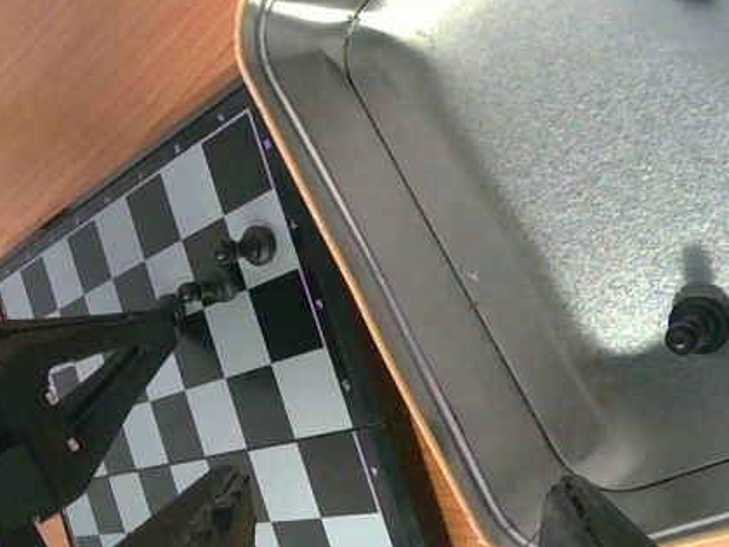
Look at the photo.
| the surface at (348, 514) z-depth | 10.4 in |
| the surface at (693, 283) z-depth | 7.2 in |
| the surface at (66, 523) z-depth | 16.5 in |
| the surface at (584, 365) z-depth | 8.2 in |
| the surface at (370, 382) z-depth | 9.8 in |
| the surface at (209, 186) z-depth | 11.2 in |
